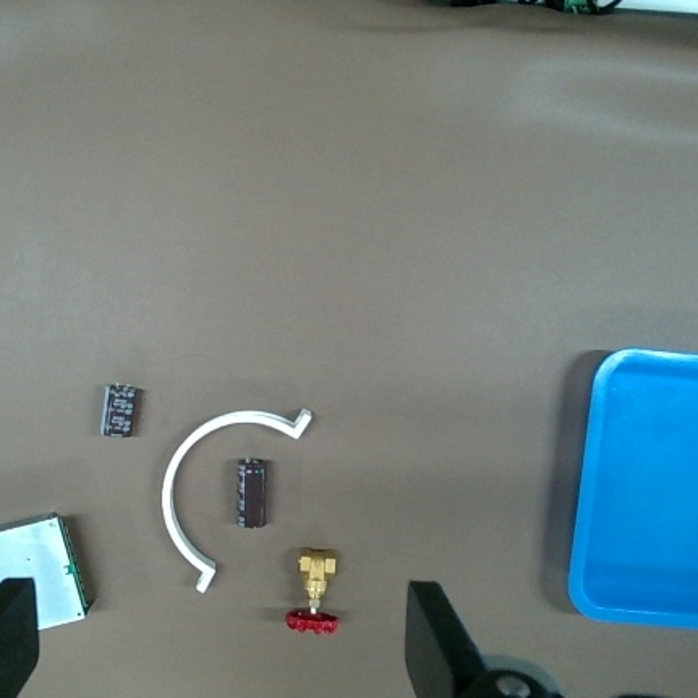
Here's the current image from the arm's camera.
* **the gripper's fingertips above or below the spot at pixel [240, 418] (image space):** below
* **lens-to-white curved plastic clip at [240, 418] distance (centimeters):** 58.9
